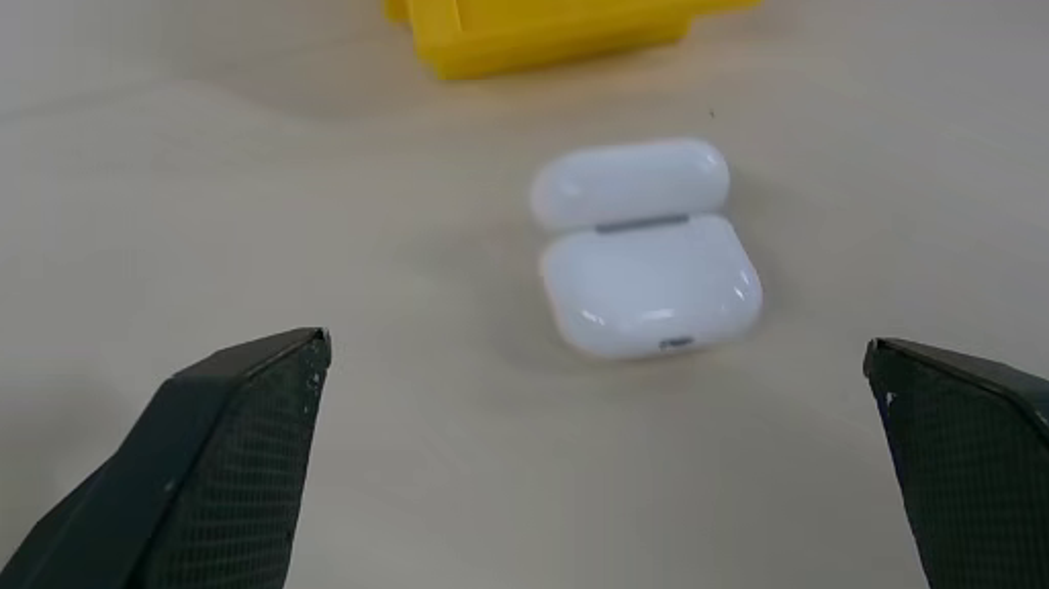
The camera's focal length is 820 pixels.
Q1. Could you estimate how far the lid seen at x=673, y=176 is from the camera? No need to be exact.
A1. Estimated at 20 cm.

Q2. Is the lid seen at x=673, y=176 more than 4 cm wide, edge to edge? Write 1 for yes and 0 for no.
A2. 0

